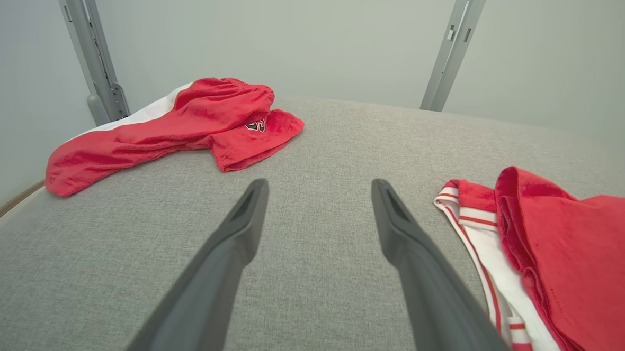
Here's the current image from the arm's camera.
In this image, pixel (119, 72) is behind pixel (182, 250) by roughly 572 mm.
In this image, pixel (39, 97) is behind pixel (356, 347) by roughly 356 mm.
In this image, pixel (435, 220) is behind pixel (510, 304) by roughly 64 mm.
Pixel (39, 97) and pixel (480, 34) are 1089 mm apart.
Between pixel (356, 347) and pixel (182, 250), the distance is 149 mm.
A straight line from pixel (510, 304) to pixel (119, 72) would be 1040 mm long.
